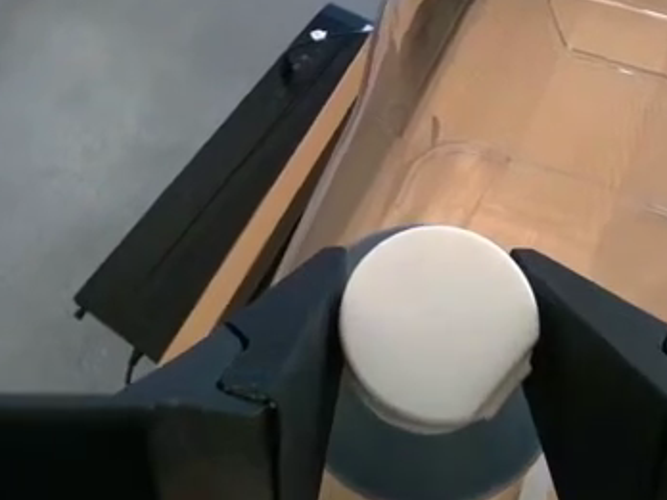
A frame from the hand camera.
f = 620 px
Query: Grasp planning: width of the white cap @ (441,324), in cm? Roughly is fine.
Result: Approx. 3 centimeters.
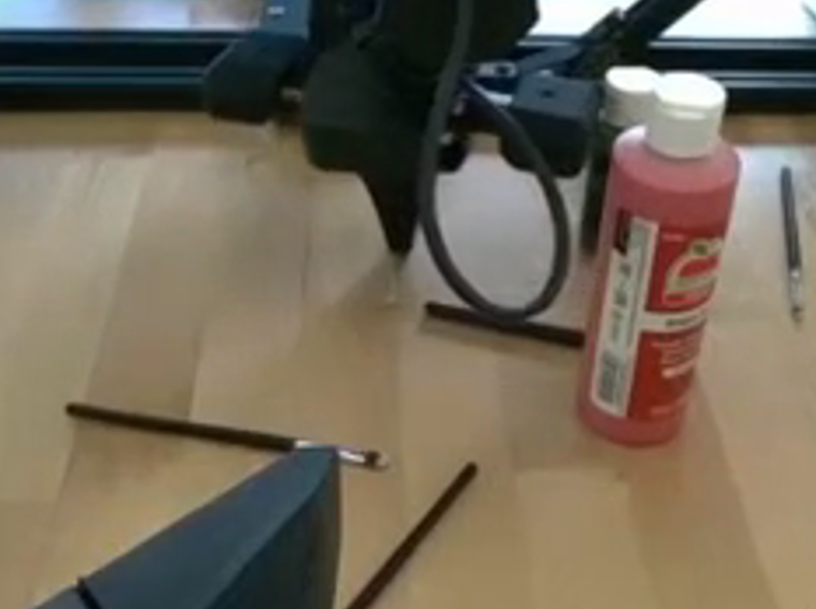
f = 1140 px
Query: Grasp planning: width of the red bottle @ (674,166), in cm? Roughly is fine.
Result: Approx. 4 centimeters.
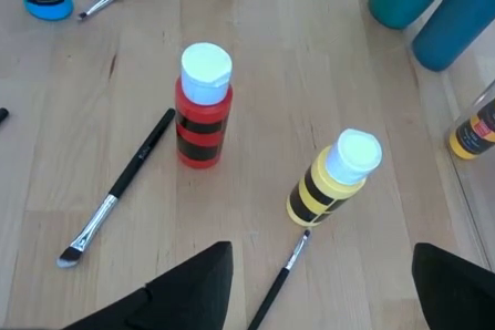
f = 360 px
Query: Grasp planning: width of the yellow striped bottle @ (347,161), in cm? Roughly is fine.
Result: Approx. 3 centimeters.
